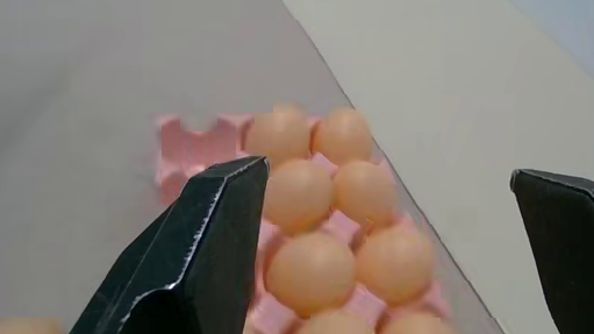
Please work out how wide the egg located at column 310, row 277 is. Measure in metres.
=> ~0.040 metres
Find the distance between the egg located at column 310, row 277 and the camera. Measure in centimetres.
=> ~20.9 centimetres
